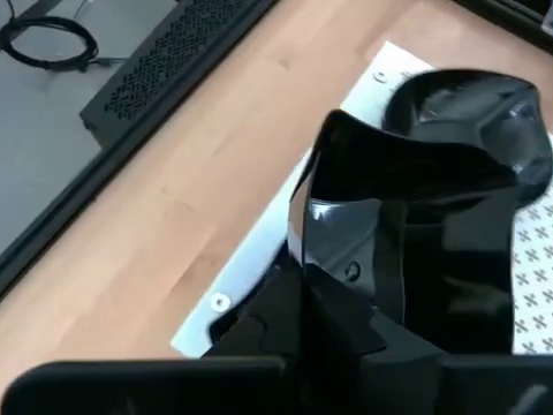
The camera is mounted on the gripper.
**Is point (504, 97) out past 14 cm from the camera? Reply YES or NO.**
YES

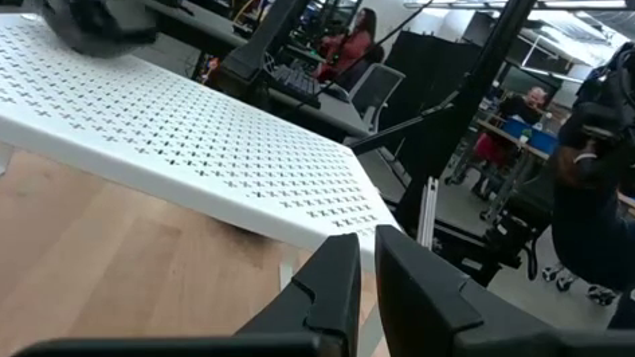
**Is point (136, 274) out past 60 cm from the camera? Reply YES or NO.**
NO

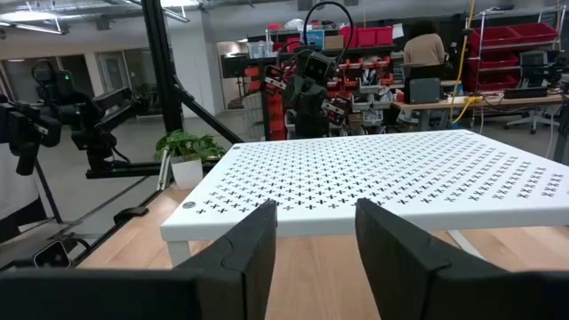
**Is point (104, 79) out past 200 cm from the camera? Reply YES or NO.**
YES

